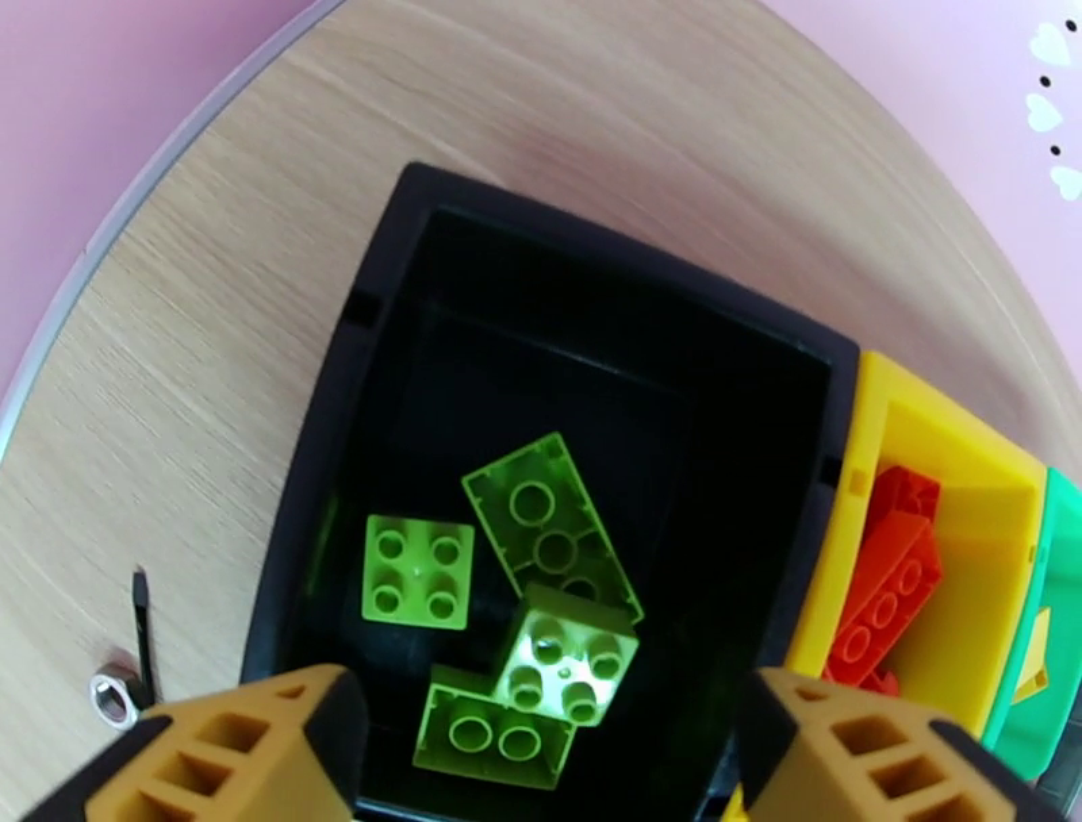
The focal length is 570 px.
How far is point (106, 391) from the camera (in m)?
0.16
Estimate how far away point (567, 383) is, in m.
0.19
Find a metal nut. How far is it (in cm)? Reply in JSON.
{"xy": [118, 695], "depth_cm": 14.5}
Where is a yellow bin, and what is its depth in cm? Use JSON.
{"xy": [948, 660], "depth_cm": 16.3}
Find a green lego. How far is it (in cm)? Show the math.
Location: (534, 509)
Edge pixels: (504, 570), (602, 523)
Apparent size = sqrt((602 - 504)^2 + (570 - 523)^2) = 109 px
Actual size ≈ 3.2 cm
Depth = focal length * actual size / apparent size = 570 * 3.2 / 109 = 16.7 cm
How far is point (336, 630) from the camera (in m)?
0.17
